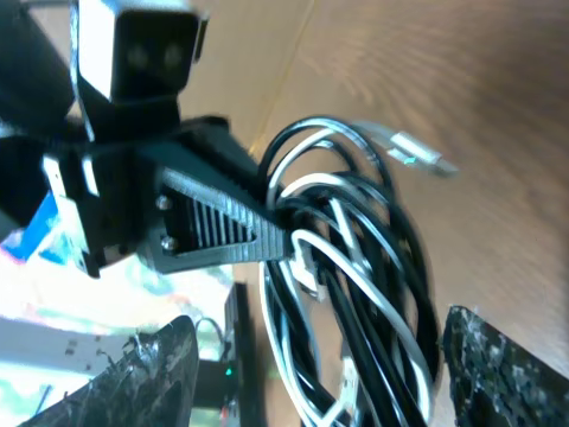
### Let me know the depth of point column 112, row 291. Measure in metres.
It's about 1.14 m away.

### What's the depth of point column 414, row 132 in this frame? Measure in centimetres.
The camera is 34 cm from point column 414, row 132.

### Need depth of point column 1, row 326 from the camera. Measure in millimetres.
That's 427 mm.

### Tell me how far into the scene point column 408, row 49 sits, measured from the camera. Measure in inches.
15 in.

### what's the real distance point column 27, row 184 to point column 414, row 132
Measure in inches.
About 12 in apart.

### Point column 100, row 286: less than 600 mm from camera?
No.

